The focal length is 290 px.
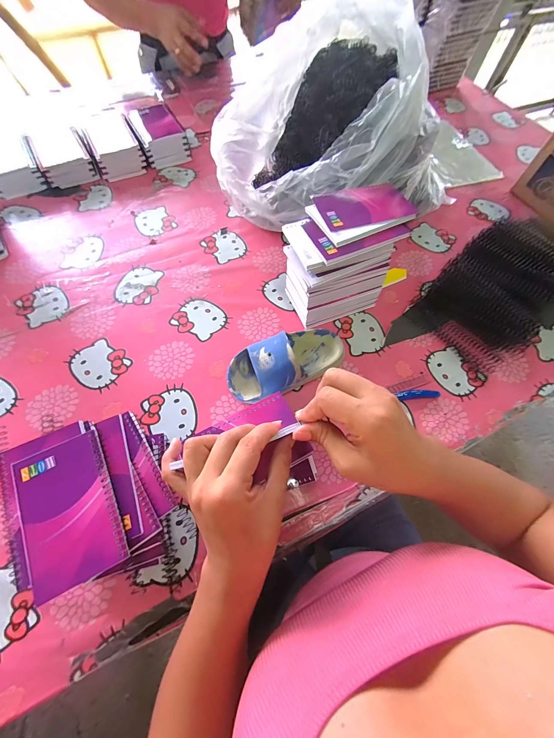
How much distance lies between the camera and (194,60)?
70.1cm

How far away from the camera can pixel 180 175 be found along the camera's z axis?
625mm

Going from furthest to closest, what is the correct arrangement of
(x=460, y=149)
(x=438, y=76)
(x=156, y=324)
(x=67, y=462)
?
(x=438, y=76)
(x=460, y=149)
(x=156, y=324)
(x=67, y=462)

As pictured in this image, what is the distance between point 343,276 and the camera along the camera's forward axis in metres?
0.410

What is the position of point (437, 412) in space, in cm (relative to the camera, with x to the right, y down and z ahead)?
(22.8, 6.2, 40.7)

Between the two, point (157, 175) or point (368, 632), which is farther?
point (157, 175)

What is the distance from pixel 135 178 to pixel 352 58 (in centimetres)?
46.6

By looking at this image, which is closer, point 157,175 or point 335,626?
point 335,626

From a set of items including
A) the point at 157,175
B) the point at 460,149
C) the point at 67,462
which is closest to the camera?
the point at 67,462

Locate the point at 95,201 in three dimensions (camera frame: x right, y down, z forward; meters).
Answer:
(-0.372, -0.344, 0.585)

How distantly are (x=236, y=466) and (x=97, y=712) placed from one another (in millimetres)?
1313

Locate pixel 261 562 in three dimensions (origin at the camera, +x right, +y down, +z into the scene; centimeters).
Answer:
(-1.1, 14.1, 20.8)

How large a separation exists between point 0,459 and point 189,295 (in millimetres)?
321

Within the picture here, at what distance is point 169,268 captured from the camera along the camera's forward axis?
1.681 feet

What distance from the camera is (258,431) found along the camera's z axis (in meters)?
0.231

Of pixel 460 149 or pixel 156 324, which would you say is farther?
pixel 460 149

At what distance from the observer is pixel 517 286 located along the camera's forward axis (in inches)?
17.94

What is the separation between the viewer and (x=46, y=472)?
28.9 centimetres

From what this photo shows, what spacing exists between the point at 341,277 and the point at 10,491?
0.452 metres

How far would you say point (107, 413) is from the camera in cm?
39.8

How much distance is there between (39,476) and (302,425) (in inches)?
10.64

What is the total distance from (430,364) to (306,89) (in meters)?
0.476

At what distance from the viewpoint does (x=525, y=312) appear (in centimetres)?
44.1
